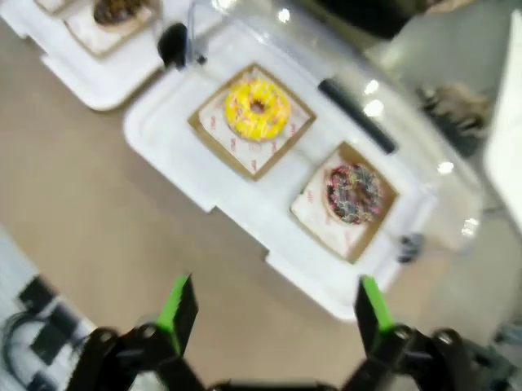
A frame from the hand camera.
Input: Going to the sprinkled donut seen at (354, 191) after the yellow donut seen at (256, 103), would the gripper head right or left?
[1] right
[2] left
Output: [1] right
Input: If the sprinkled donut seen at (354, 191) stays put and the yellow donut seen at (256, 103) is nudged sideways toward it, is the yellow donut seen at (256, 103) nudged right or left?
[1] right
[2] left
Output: [1] right
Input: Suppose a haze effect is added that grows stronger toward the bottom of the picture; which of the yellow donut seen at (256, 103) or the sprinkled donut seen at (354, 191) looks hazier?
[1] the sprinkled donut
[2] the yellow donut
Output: [1] the sprinkled donut
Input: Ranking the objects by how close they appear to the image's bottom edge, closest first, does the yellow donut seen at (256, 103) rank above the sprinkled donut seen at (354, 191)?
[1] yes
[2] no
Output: [2] no
